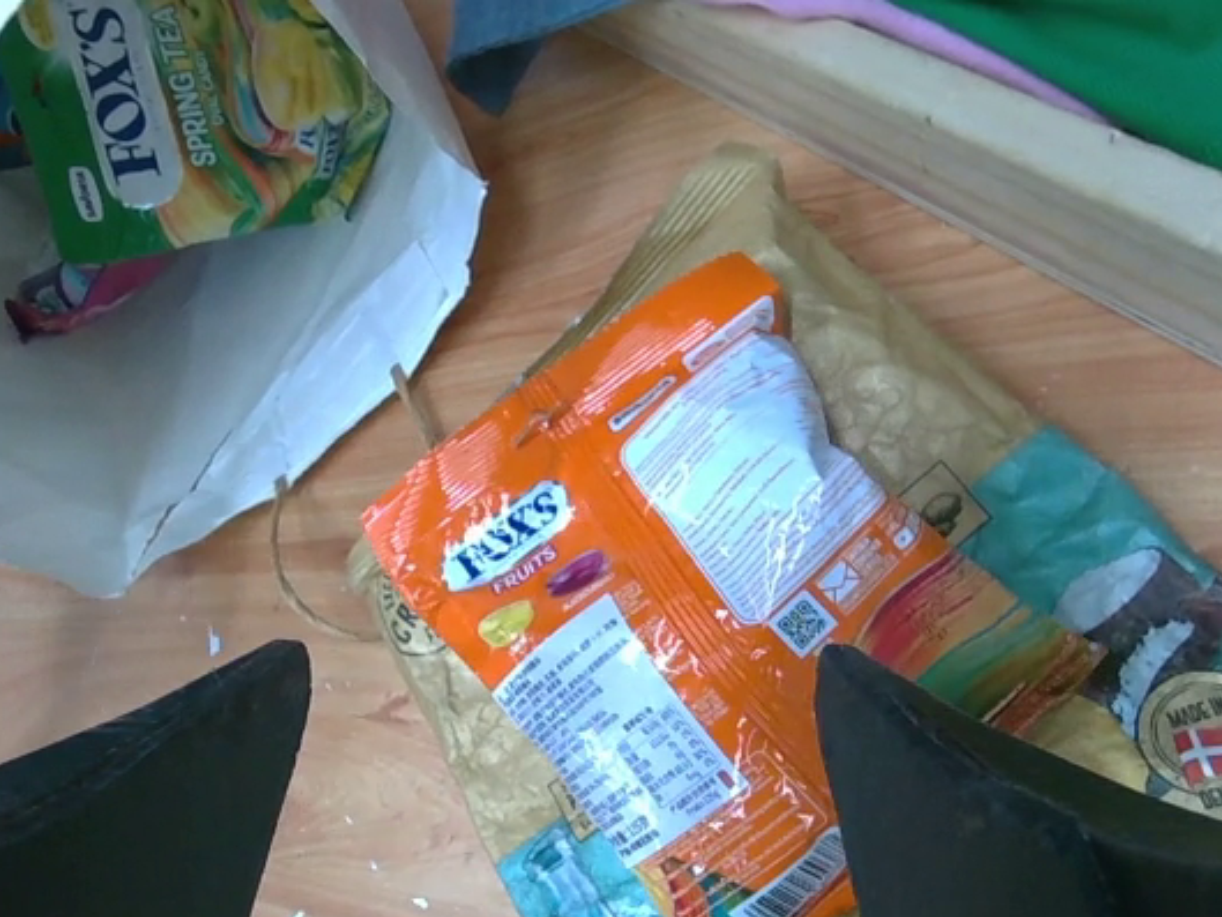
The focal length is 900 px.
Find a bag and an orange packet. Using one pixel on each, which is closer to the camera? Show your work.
Bag: at (77, 456), depth: about 44.2 cm
Orange packet: at (641, 543), depth: about 22.9 cm
Compare the depths: 22.9 < 44.2
Answer: orange packet
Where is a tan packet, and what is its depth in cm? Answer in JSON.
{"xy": [1206, 675], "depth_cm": 21.1}
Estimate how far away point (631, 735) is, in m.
0.225
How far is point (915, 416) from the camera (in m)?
0.241
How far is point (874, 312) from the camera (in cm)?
25.3
